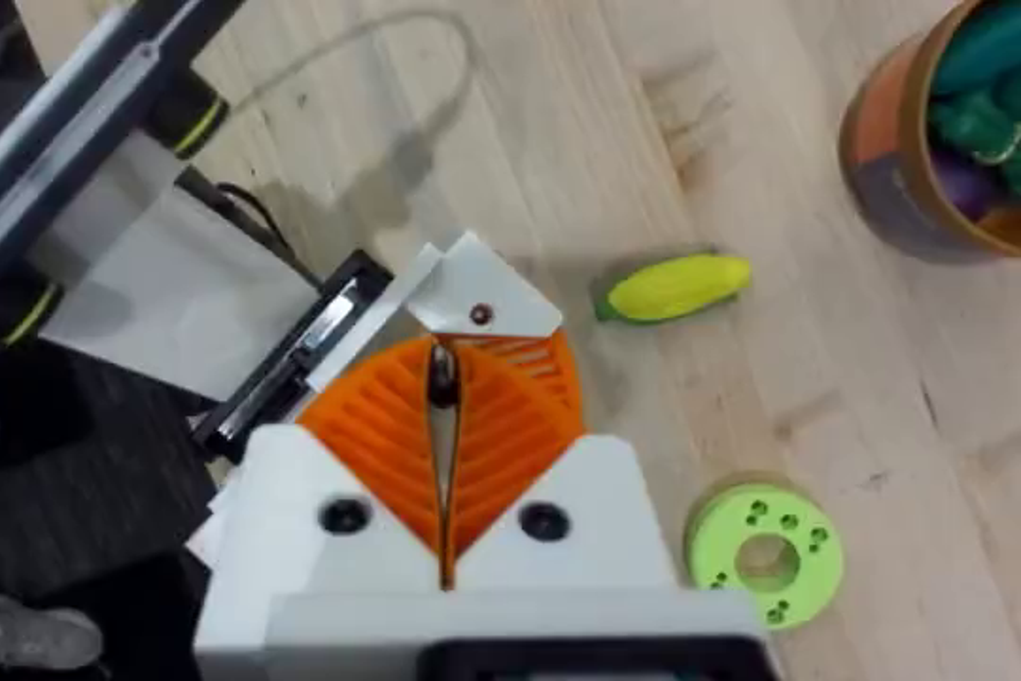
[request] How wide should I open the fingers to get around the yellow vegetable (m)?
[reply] The yellow vegetable: about 0.035 m.
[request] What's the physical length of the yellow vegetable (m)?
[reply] Roughly 0.091 m.
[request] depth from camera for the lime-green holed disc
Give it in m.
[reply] The depth is 0.440 m.
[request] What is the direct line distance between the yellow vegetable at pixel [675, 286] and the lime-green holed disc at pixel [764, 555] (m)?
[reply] Around 0.186 m.
